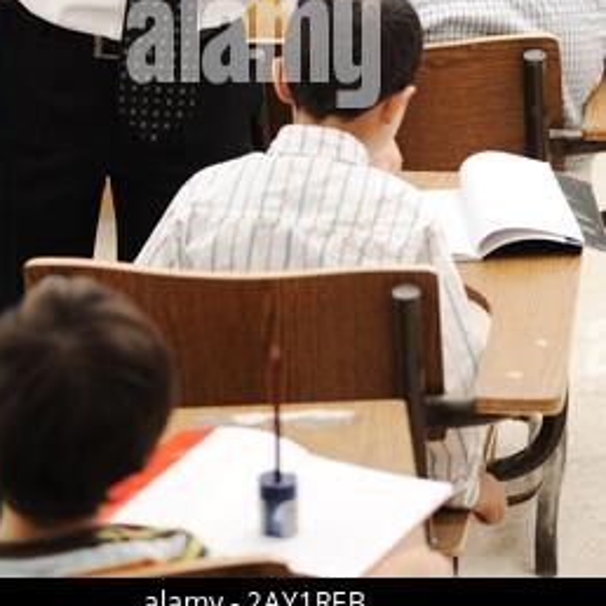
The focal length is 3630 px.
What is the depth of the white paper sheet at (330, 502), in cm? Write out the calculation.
Opposite edges: (113, 519), (449, 489)
Physical size ≈ 28.4 cm
Apparent size = √((449 - 113)² + (519 - 489)²) = 337 px
Distance = focal length × physical size / apparent size = 3630 × 28.4 / 337 = 305.9 cm
